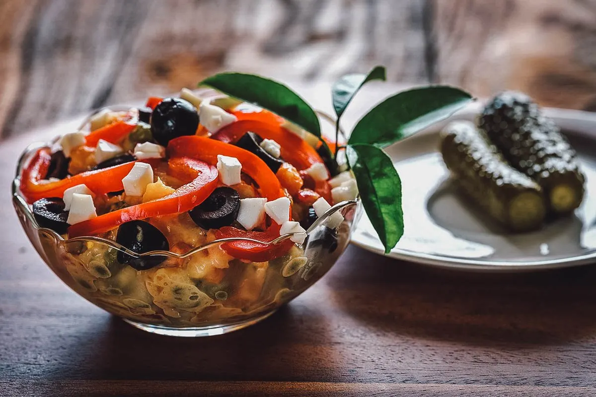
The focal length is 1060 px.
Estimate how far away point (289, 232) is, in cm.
39.3
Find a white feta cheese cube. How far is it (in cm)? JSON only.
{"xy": [214, 117], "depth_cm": 43.4}
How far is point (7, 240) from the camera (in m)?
0.503
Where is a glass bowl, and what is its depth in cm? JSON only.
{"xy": [188, 274], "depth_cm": 38.7}
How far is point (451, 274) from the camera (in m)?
0.476
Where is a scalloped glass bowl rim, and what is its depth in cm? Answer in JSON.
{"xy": [121, 247], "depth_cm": 38.3}
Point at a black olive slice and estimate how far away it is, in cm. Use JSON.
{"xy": [140, 244], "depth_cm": 38.9}
